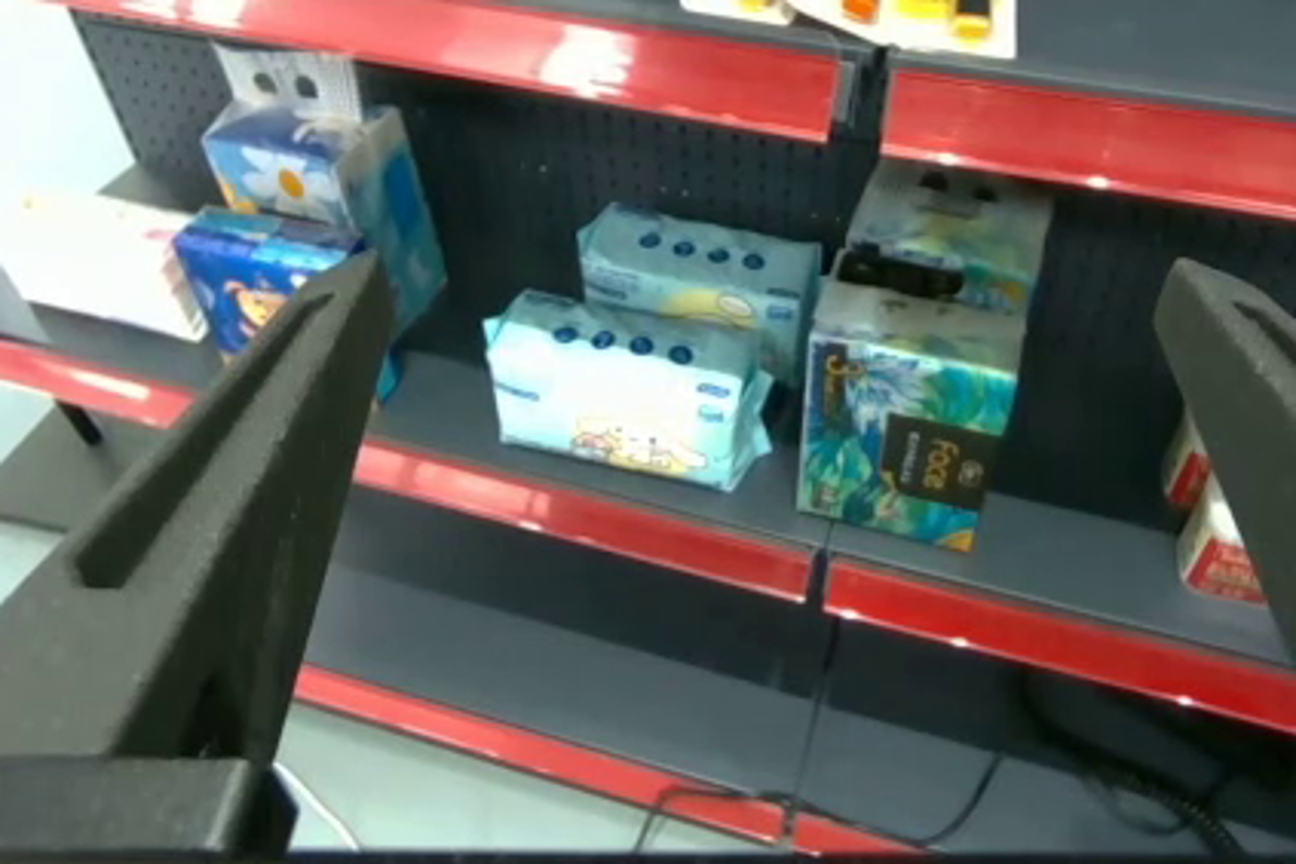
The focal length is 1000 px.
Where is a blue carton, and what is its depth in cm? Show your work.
Pixel: (323, 166)
Edge pixels: (236, 102), (439, 250)
Apparent size = sqrt((439 - 236)^2 + (250 - 102)^2) = 251 px
Real size: about 20.3 cm
Distance = focal length * real size / apparent size = 1000 * 20.3 / 251 = 80.9 cm
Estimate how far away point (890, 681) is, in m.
1.05
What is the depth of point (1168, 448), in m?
0.80
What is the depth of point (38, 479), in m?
1.36
